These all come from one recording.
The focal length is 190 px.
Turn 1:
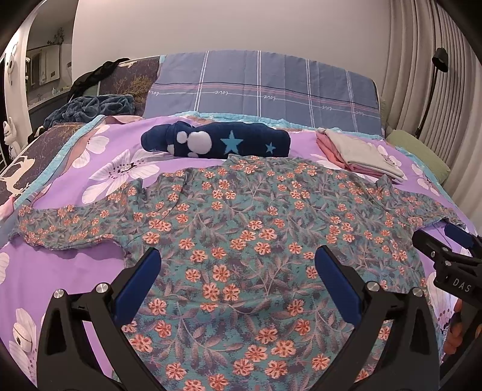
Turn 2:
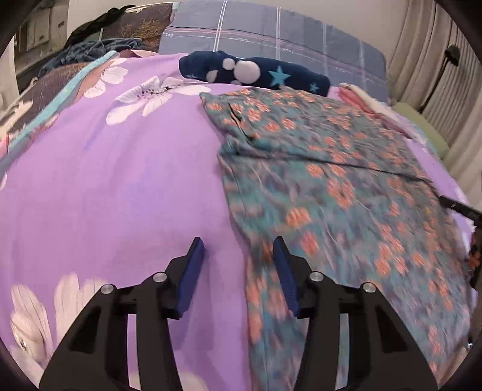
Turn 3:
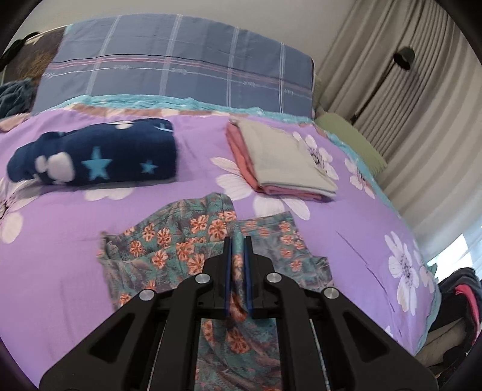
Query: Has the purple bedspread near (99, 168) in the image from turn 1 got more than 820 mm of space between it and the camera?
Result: No.
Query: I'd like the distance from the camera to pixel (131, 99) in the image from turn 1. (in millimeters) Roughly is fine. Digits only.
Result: 840
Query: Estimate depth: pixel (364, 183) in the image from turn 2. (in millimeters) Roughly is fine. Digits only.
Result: 181
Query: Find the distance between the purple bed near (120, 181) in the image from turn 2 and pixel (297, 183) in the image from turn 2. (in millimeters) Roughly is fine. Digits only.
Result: 168
